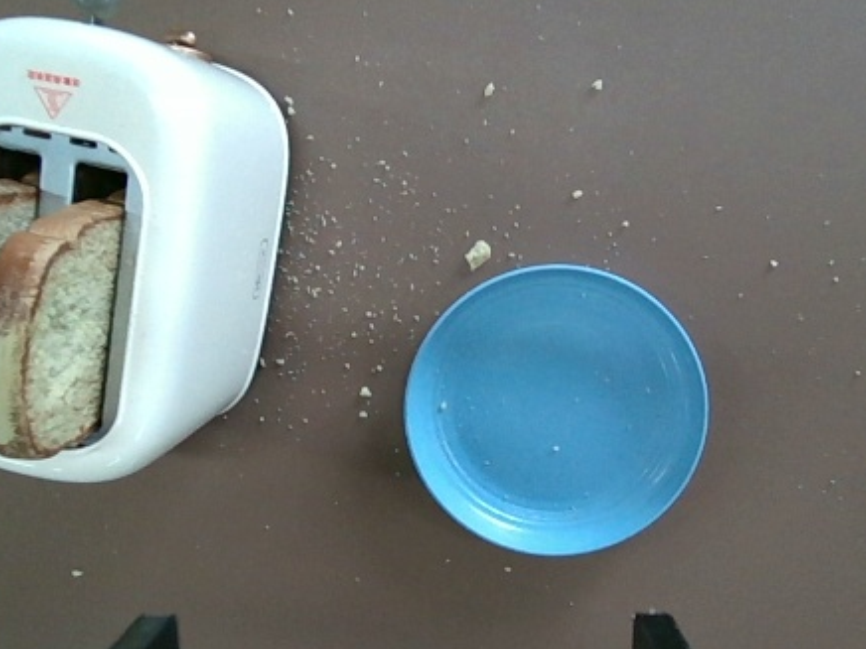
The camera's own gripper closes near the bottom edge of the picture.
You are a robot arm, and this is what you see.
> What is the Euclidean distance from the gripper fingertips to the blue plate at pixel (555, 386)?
approx. 363 mm
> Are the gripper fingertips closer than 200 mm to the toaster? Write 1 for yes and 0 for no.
0
